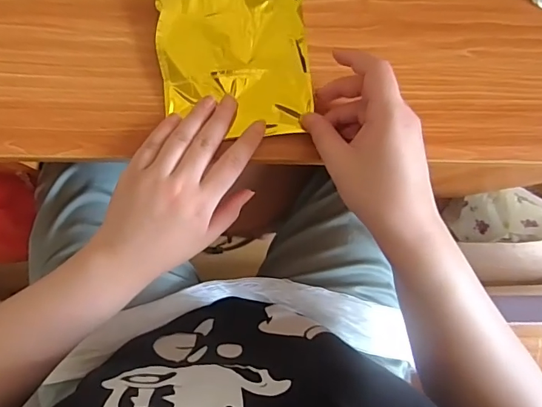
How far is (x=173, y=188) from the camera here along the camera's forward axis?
0.344m

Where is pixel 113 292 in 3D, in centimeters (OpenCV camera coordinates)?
(-12.6, 7.1, 35.8)

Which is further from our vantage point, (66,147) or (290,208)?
(290,208)

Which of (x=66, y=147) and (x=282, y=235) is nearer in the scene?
(x=66, y=147)

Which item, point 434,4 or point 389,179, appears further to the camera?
point 434,4

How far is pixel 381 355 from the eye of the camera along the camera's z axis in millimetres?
553

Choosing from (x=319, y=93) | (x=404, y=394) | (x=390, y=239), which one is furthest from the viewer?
(x=319, y=93)

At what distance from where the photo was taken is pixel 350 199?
341mm

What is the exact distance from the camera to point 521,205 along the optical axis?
1.021m

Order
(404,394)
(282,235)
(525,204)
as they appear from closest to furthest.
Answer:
(404,394) → (282,235) → (525,204)

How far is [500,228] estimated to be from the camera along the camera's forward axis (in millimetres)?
1077

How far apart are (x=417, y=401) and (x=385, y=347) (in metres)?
0.265

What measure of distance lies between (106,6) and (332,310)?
409mm

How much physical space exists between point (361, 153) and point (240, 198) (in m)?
0.121

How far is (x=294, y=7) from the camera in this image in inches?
14.93

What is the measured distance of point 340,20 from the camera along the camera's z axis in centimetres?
40.0

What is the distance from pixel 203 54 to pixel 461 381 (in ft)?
1.075

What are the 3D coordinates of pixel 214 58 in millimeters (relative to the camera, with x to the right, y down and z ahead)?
(-47, -121, 374)

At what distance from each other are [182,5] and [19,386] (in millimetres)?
334

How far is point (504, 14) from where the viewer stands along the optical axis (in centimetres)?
42.5

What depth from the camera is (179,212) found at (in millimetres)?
348

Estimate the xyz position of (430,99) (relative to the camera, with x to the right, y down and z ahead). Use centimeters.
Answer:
(14.2, -9.3, 41.2)

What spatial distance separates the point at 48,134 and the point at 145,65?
0.317 ft
